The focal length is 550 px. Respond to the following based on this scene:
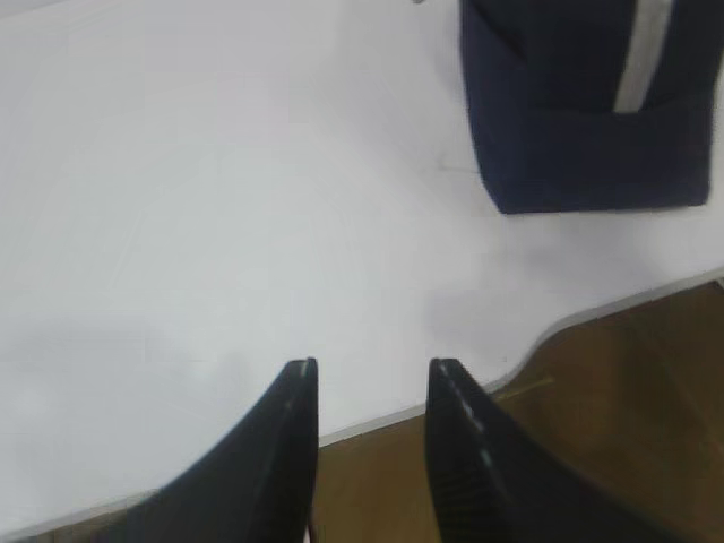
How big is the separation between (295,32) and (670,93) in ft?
1.23

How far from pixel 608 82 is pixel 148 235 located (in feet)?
1.07

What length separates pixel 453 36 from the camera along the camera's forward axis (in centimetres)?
51.7

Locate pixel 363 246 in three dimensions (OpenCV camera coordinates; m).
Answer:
(0.001, -0.005, 0.391)

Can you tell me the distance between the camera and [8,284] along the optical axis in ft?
1.35

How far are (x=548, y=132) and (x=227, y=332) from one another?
0.23 metres

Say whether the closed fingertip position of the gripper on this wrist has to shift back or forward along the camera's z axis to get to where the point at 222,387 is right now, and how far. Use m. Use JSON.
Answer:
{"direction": "forward", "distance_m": 0.220}

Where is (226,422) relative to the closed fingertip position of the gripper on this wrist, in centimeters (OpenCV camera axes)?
(-8.2, 6.3, 20.6)

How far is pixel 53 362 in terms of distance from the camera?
1.202 ft

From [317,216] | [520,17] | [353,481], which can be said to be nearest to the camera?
[520,17]

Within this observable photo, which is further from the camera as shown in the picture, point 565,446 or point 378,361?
point 565,446

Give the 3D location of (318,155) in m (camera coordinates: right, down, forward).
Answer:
(-0.036, -0.079, 0.452)

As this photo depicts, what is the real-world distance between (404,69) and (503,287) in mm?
243

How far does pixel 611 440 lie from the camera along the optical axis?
0.98 m

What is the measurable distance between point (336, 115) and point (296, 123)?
35 mm

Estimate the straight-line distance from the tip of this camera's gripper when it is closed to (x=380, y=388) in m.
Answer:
0.21

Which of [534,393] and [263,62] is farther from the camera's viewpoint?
[534,393]

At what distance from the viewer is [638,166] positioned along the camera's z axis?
338 mm

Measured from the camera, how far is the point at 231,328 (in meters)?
0.37

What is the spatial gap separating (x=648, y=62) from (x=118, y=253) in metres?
0.36

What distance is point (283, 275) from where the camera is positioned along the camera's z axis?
38.5 cm

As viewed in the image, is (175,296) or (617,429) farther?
(617,429)

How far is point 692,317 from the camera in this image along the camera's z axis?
109.1 centimetres

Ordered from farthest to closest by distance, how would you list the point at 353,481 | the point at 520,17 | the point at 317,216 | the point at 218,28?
the point at 353,481 → the point at 218,28 → the point at 317,216 → the point at 520,17

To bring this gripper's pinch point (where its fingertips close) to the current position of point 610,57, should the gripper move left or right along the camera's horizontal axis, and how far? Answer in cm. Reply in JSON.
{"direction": "right", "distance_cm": 12.2}

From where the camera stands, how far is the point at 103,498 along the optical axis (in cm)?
30.7

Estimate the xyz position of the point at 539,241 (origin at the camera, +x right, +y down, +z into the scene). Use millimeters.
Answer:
(118, -8, 374)
